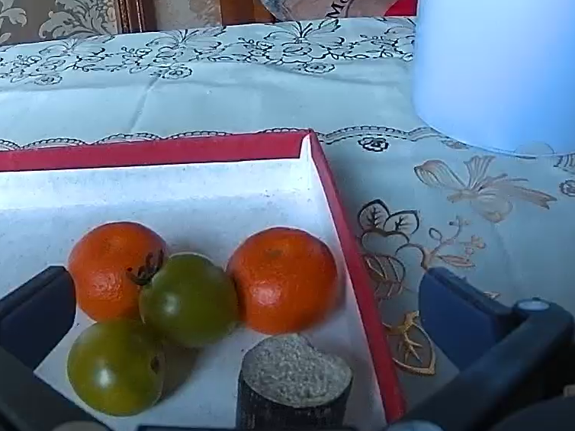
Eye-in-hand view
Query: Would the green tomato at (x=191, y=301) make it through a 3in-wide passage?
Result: Yes.
